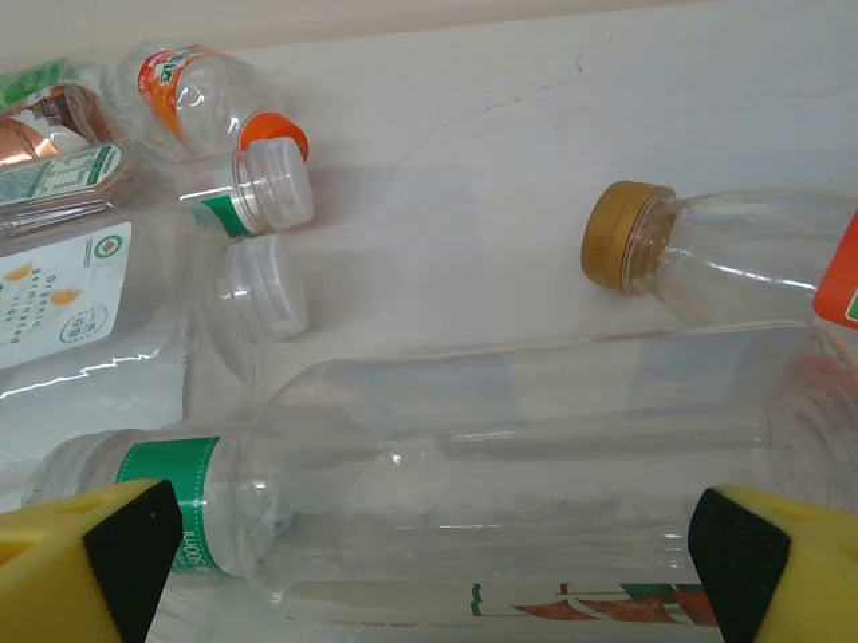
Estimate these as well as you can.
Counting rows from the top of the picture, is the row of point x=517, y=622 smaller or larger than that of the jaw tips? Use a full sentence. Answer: The row number is larger for point x=517, y=622.
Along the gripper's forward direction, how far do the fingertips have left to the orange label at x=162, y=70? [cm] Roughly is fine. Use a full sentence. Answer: Moving straight along its axis, the tool tip reaches the level of the orange label at x=162, y=70 after 25 centimetres.
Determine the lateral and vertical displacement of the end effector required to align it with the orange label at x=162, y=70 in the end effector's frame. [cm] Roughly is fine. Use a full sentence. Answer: The in-plane displacement from the gripper axis to the orange label at x=162, y=70 amounts to 15 centimetres left and 7 centimetres up.
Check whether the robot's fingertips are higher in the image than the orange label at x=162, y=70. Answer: No.
